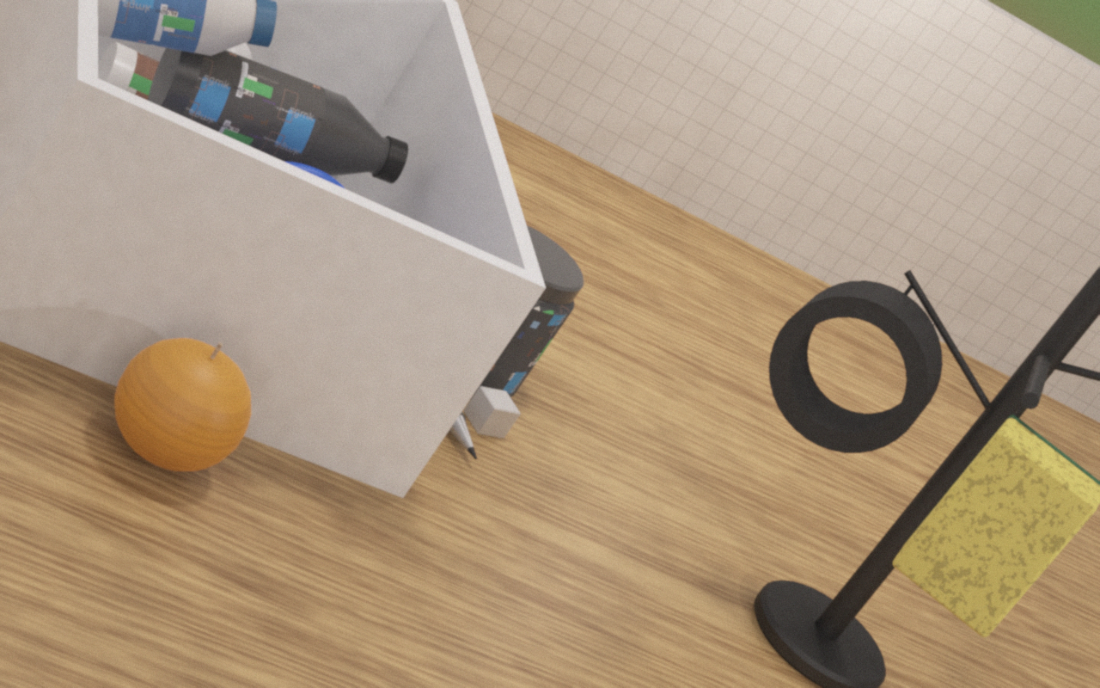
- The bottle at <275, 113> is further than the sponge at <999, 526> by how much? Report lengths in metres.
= 0.22
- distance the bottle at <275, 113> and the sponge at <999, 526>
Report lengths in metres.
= 0.54
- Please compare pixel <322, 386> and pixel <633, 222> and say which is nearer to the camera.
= pixel <322, 386>
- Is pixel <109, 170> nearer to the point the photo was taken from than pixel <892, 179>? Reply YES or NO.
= YES
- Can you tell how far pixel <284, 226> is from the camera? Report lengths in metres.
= 1.30
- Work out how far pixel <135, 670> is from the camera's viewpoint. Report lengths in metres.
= 1.14
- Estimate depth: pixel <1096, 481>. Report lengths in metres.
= 1.28
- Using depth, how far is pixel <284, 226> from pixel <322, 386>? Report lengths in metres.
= 0.11
